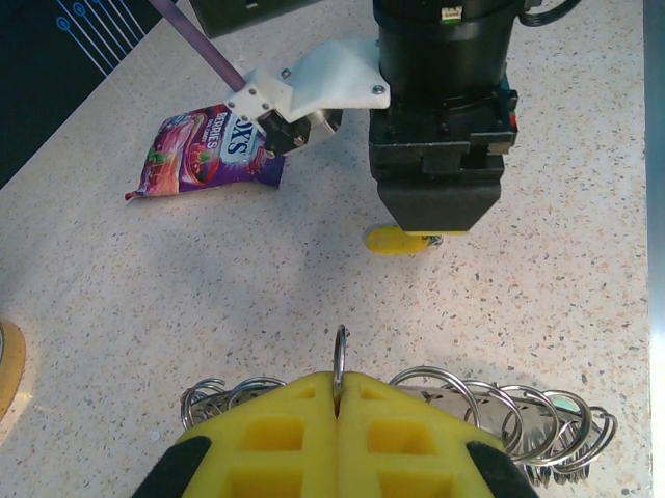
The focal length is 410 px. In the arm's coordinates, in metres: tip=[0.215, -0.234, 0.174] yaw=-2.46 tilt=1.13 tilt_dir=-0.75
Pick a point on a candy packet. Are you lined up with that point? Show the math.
Candy packet: pixel (204, 147)
Going straight down, the gripper lands at: (419, 482)
Offset right in the picture ≈ -0.173 m
Offset up in the picture ≈ 0.286 m
Picture right, in the arm's axes = (cos(yaw), sin(yaw)) = (cos(-2.46), sin(-2.46)) = (-0.777, -0.630)
Picture up, in the arm's axes = (-sin(yaw), cos(yaw)) = (0.630, -0.777)
Move = offset right × picture right + offset up × picture up = -0.173 × (-0.777, -0.630) + 0.286 × (0.630, -0.777) = (0.315, -0.113) m
Target = tip + move = (0.215, -0.234) + (0.315, -0.113) = (0.530, -0.347) m
Length of the move = √(0.315² + (-0.113)²) = 0.335 m
Lined up (within 0.02 m)? 0.335 ≥ 0.02, so no
